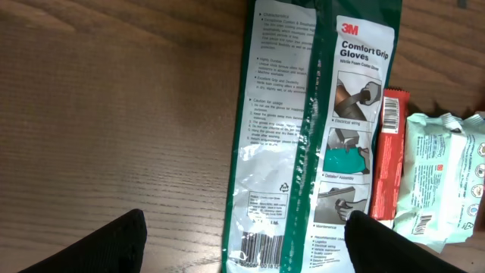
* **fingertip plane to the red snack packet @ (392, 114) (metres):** 0.138
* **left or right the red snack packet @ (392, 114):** right
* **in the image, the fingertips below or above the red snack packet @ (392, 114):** below
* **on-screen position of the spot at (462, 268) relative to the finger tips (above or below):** below
